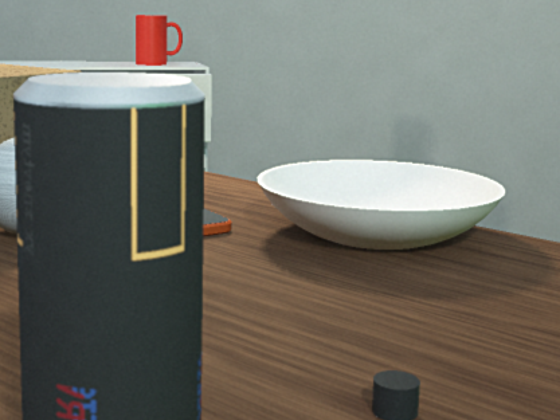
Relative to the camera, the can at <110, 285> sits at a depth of 22.9cm.
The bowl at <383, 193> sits 66.5cm from the camera.
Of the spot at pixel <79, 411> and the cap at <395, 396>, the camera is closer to the spot at pixel <79, 411>.
